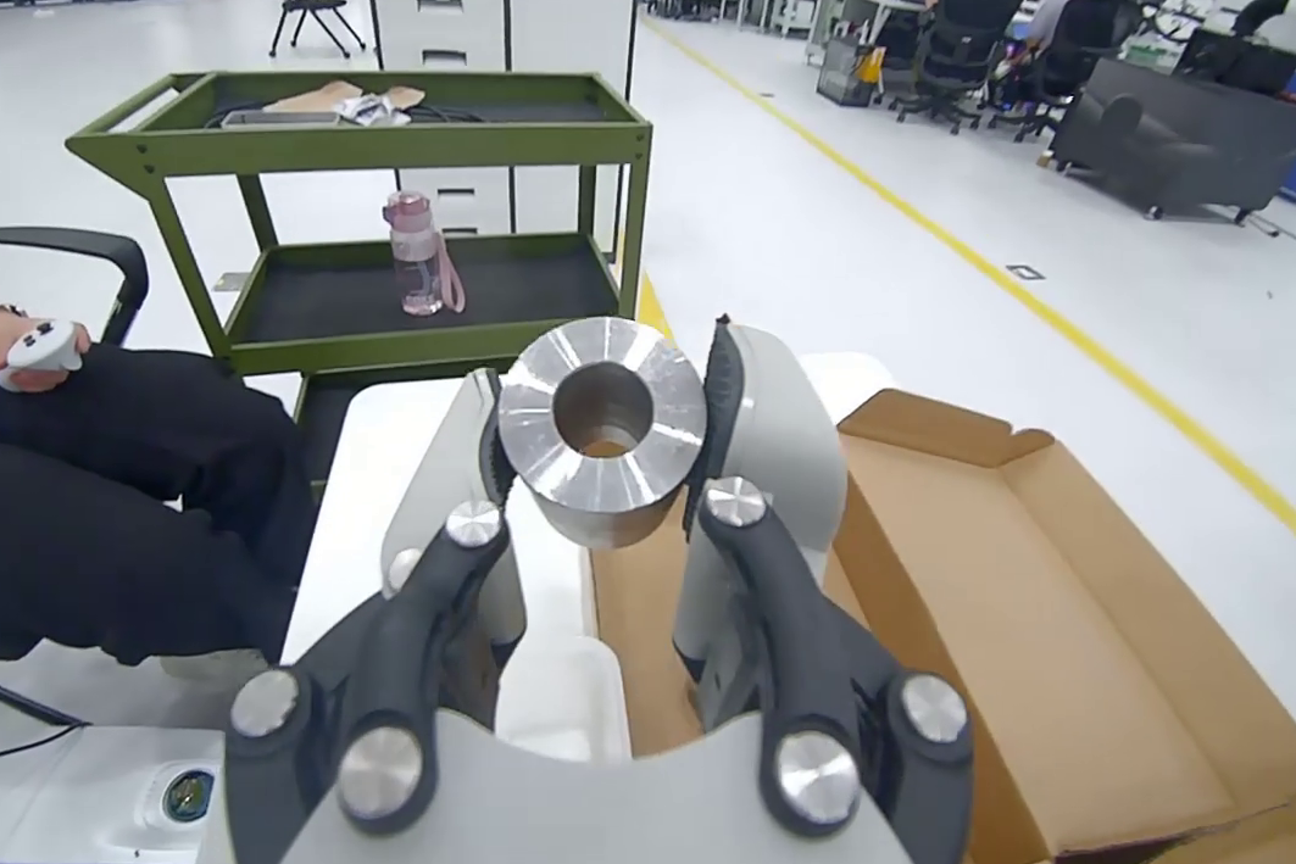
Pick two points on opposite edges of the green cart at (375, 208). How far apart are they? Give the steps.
Real size ≈ 73.1 cm
Edges: (191, 307), (604, 86)
Size in the image = √((604 - 191)² + (307 - 86)²) = 468 px
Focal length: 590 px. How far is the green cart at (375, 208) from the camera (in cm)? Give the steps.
Depth = focal length · real size / size in the image = 590 · 73.1 / 468 = 92.2 cm
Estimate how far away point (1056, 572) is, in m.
0.45
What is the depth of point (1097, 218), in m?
2.57
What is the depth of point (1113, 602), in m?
0.44
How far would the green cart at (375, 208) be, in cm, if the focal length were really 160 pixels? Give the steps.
Depth = focal length · real size / size in the image = 160 · 73.1 / 468 = 25.0 cm
